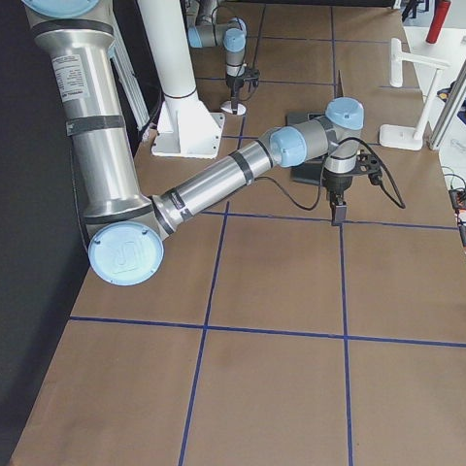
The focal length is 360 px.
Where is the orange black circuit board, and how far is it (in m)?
(458, 197), 1.380 m
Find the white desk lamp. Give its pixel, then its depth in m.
(388, 135), 1.458 m
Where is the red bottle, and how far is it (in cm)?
(440, 16), 200.2 cm
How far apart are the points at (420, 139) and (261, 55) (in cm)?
93.5
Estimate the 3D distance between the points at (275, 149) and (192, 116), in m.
0.748
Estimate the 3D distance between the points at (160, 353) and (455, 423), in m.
0.778
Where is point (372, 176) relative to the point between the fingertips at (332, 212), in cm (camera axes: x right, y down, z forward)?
6.9, -7.7, -13.7
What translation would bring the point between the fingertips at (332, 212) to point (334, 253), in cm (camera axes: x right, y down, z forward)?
3.9, 12.7, 19.7
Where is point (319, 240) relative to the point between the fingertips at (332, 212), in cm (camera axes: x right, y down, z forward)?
-0.4, 8.4, 22.8
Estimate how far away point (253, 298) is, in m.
1.076
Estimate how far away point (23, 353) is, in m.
1.005
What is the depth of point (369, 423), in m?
0.887
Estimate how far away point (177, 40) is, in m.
1.118
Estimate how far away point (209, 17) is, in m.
1.390
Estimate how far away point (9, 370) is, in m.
0.957
